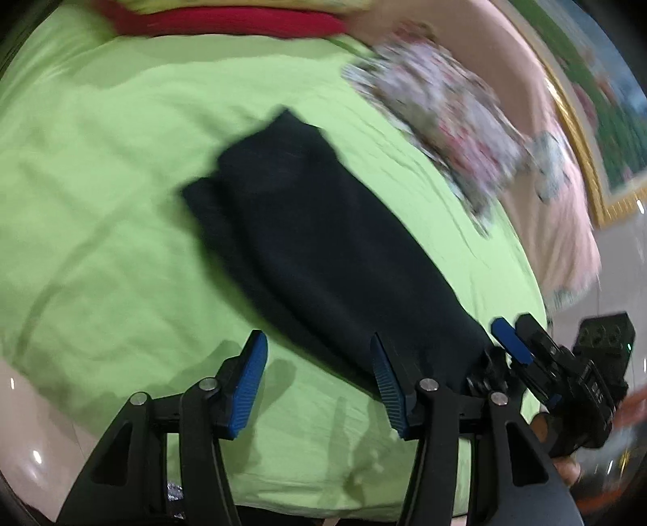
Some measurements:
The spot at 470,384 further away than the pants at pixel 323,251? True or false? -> true
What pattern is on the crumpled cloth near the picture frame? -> It has a floral print in pink, white and grey tones.
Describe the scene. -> A folded black garment lies on a bright green sheet, with black and blue grippers reaching in from the bottom and right. A crumpled patterned cloth, pink fabric and a gold-framed picture are at the upper right. A red item lies along the top edge, and shiny pale flooring shows at the sides.
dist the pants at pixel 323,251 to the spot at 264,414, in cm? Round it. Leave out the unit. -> 11
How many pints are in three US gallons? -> There are 24 US pints in three US gallons.
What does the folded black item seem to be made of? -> Soft woven or knit fabric
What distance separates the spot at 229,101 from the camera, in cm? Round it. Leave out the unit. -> 17
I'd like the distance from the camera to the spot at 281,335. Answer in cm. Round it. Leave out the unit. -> 15
